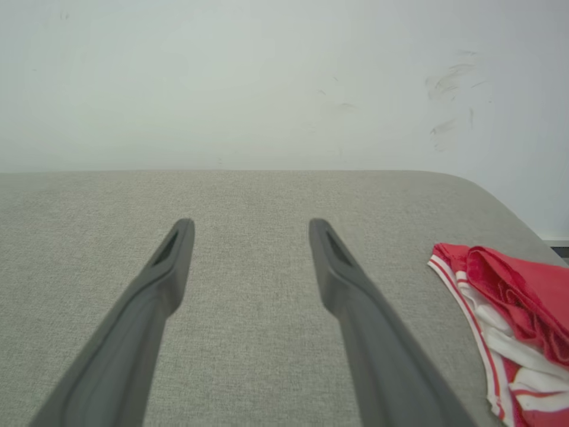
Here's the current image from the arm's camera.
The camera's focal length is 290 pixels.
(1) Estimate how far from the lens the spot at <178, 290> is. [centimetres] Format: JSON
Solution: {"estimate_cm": 8.4}
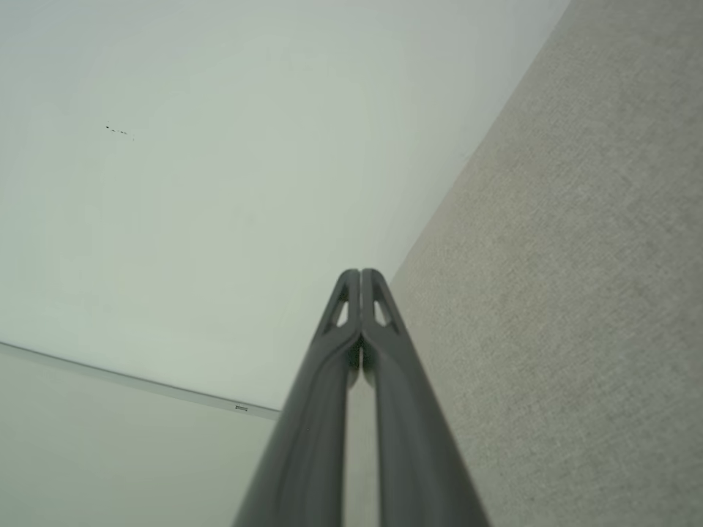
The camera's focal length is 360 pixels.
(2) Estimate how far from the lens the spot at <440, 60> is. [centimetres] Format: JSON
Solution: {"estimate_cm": 50.6}
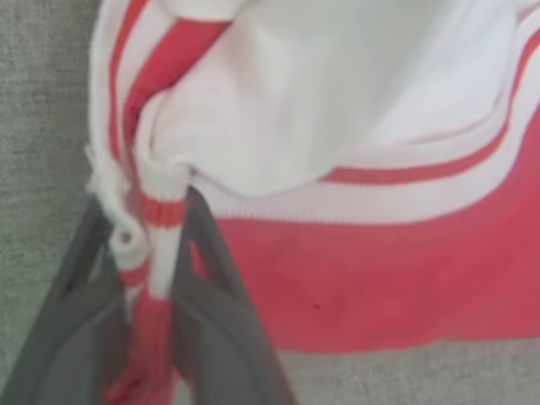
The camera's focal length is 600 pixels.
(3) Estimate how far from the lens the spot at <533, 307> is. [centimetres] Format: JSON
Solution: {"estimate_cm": 17.8}
